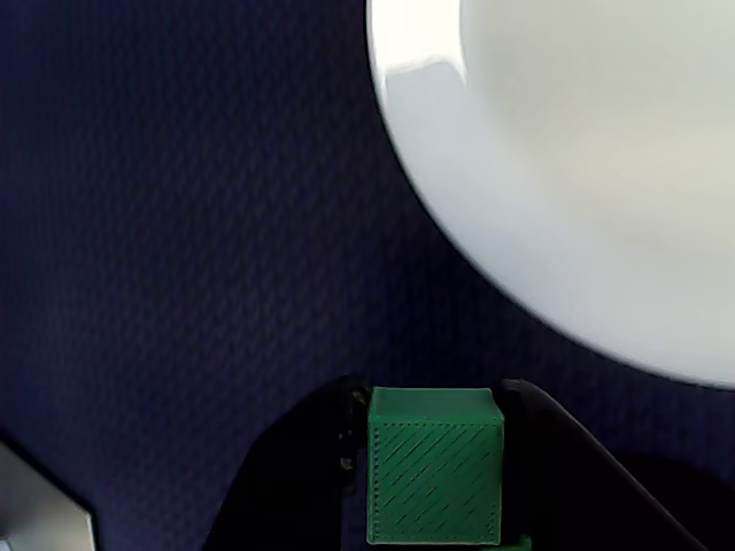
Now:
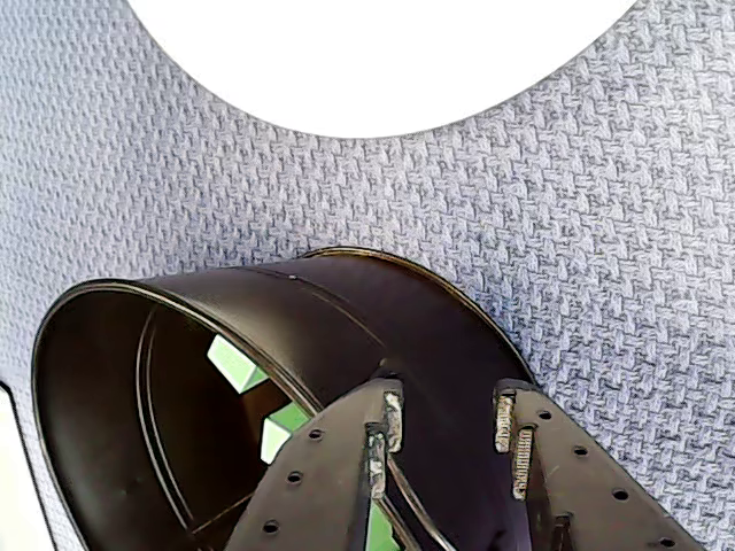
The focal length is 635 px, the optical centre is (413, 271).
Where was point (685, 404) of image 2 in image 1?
out of view
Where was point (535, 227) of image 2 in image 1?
out of view
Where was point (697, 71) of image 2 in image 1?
out of view
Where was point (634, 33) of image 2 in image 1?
out of view
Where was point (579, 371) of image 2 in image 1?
out of view
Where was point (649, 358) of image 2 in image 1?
out of view
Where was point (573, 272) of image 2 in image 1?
out of view
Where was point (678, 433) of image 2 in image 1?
out of view
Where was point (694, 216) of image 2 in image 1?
out of view
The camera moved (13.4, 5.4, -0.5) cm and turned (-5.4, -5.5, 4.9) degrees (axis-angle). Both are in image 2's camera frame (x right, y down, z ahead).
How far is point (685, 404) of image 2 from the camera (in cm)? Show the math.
Same point in image 1: out of view, so can't triangulate
Depth by eye ≈ 18.2 cm
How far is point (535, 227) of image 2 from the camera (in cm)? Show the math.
Same point in image 1: out of view, so can't triangulate
Depth by eye ≈ 19.5 cm
